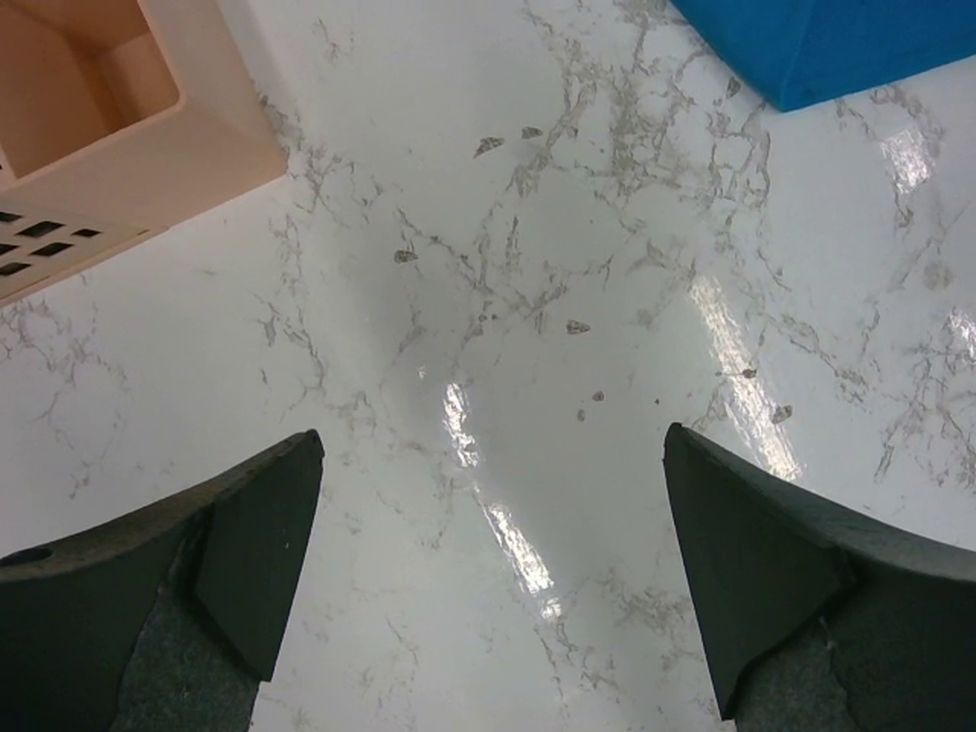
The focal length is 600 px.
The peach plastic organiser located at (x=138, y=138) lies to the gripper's left.
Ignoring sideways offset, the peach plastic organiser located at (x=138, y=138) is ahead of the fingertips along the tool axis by 9.9 cm.
